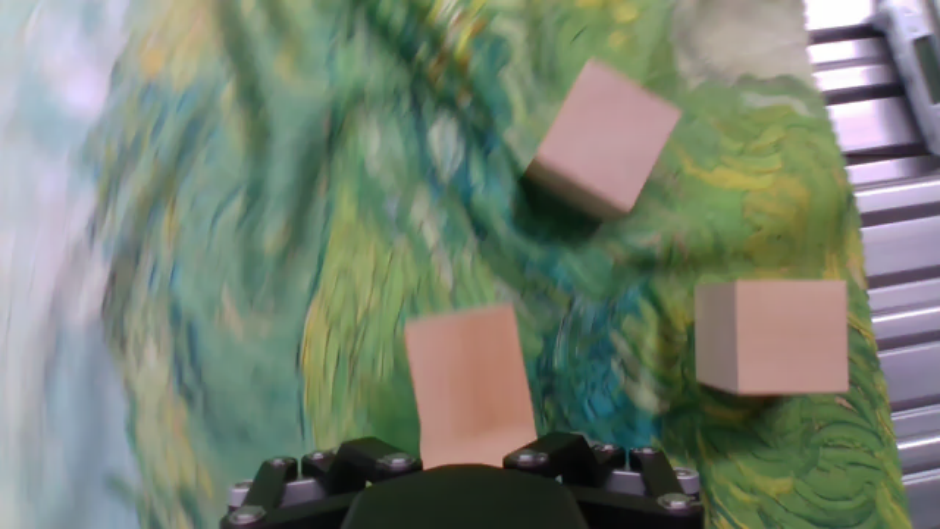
<question>To centre the green cloth at x=312, y=146 in the photo, should the green cloth at x=312, y=146 be slid right or left, as seen from the camera?</question>
<answer>Right</answer>
<question>Sweeping sideways from the photo's centre, which direction gets you to the green cloth at x=312, y=146 before you hit the edge, left or right?</question>
<answer>Left</answer>
<question>If the top block at x=602, y=146 slid into the plain light-tan wooden cube at x=771, y=324, which way would the plain light-tan wooden cube at x=771, y=324 get knocked from the camera's view, right or left?</question>
<answer>Right</answer>
<question>A point further along the ray from the plain light-tan wooden cube at x=771, y=324 past the top block at x=602, y=146 lies on which side of the top block at x=602, y=146, right or left?</question>
<answer>Left</answer>
